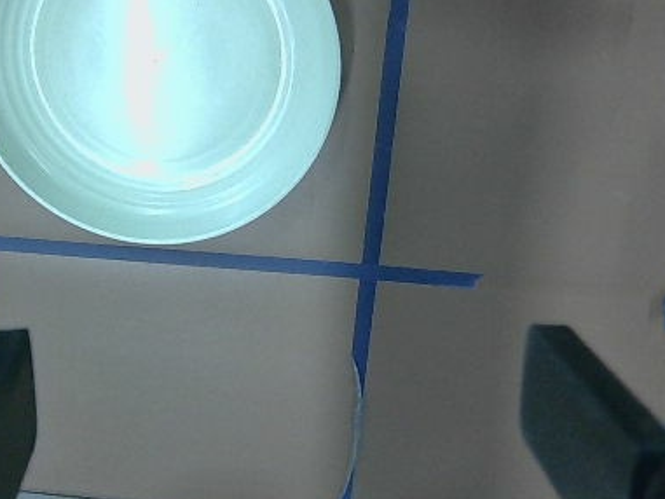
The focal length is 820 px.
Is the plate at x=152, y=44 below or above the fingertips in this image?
above

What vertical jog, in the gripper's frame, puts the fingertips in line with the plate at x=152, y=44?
up: 4 centimeters

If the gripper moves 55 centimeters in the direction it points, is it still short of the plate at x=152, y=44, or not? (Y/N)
N

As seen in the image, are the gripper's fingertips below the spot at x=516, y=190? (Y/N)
Y

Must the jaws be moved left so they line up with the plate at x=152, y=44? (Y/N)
Y

